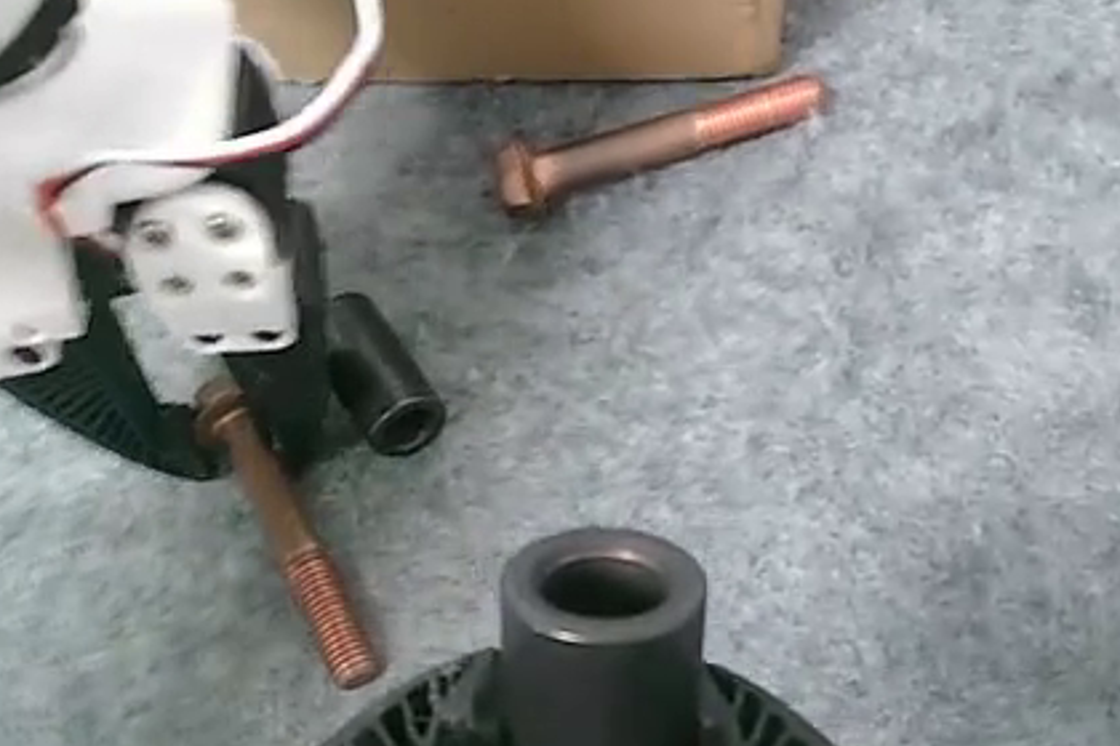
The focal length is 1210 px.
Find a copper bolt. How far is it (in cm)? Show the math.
Pixel: (532, 179)
Opposite edges: (499, 182), (819, 111)
Span in pixels = √((819 - 499)² + (182 - 111)²) = 328 px
True span ≈ 7.3 cm
Distance = focal length × true span / span in pixels = 1210 × 7.3 / 328 = 26.9 cm
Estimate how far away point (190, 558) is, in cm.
26.0
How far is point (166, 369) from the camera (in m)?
0.280
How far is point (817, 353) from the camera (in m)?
0.249
